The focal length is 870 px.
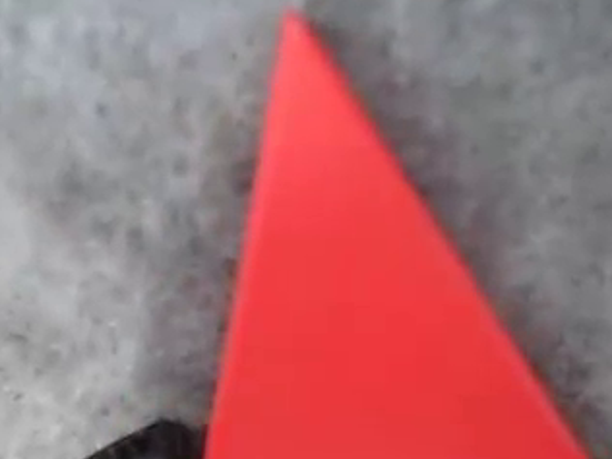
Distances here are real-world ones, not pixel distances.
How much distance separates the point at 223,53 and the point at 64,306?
0.121 feet

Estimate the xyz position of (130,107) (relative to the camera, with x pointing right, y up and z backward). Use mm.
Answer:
(-19, 13, -96)

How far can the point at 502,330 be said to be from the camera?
0.331ft

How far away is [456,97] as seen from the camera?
9.7cm

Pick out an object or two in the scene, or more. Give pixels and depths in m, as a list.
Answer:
- red triangle (368, 380): 0.101 m

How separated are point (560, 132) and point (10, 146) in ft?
0.20

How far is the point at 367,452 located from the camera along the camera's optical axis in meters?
0.10

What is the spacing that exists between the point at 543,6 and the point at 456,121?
1.4 cm

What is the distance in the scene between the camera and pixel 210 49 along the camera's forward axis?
3.71 inches

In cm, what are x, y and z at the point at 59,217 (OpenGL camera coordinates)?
(-2.9, 0.1, -10.1)

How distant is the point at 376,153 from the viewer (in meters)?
0.09

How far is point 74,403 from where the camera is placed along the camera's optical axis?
0.11 metres

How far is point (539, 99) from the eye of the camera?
97mm

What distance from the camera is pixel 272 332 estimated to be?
0.10 metres
